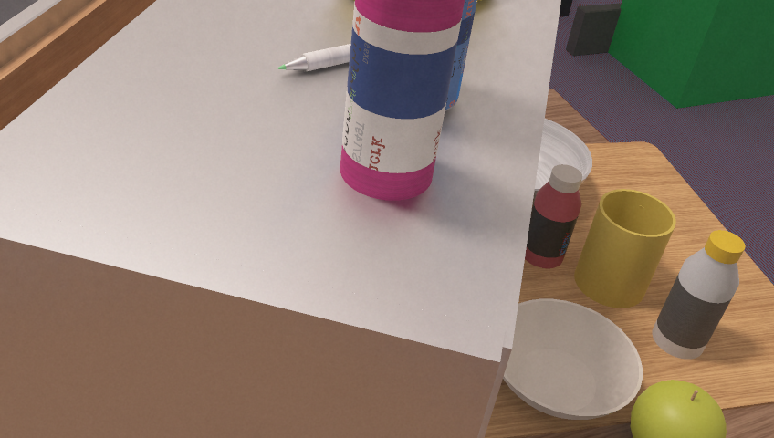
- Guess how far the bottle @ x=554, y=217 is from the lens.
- Looks like 77.6 cm.
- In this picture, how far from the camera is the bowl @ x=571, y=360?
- It's about 71.5 cm away.
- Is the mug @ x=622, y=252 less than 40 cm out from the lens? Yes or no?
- no
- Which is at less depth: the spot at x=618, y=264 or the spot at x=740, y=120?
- The spot at x=618, y=264 is nearer the lens.
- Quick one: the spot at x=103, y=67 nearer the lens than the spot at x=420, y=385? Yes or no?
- no
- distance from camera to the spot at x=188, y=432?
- Maybe 35.1 cm.
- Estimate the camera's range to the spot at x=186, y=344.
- The depth is 31.4 cm.
